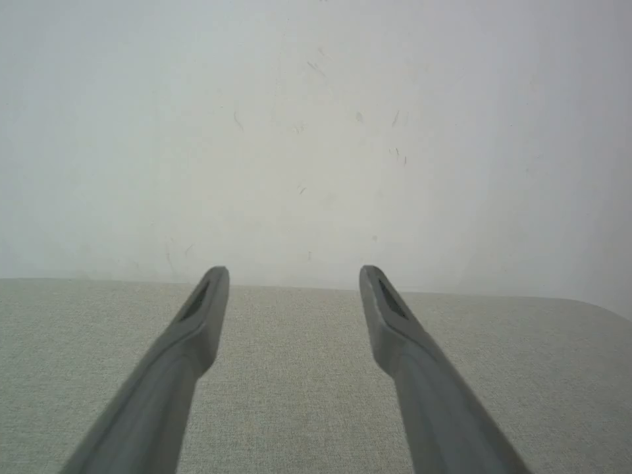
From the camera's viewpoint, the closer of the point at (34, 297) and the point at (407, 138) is the point at (34, 297).
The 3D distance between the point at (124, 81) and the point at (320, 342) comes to 471 mm.
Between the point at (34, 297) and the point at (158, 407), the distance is 474 mm.
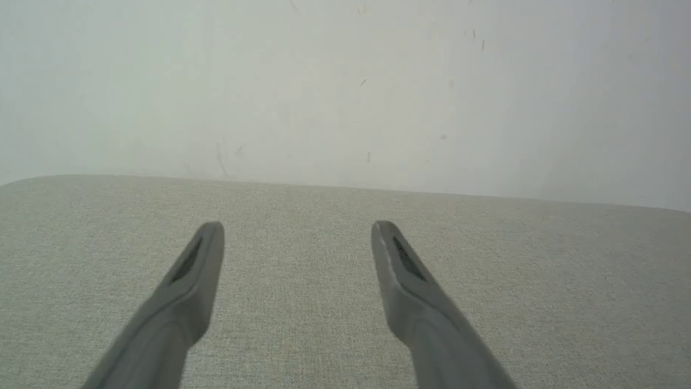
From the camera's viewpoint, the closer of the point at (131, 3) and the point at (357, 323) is the point at (357, 323).
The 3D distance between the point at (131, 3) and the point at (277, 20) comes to 217 mm.
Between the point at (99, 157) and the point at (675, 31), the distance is 989 mm.
